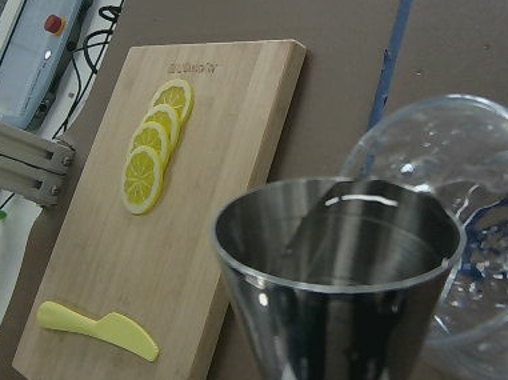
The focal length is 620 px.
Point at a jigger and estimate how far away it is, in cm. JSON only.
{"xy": [336, 263], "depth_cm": 16.8}
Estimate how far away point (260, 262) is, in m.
0.16
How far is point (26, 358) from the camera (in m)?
0.56
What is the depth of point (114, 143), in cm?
60.5
